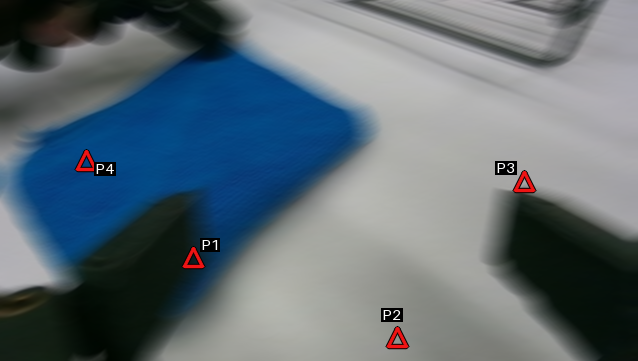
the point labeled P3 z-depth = 0.153 meters
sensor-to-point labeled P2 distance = 0.124 meters
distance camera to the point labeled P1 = 0.085 meters
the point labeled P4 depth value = 0.180 meters
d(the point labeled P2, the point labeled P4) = 0.183 meters
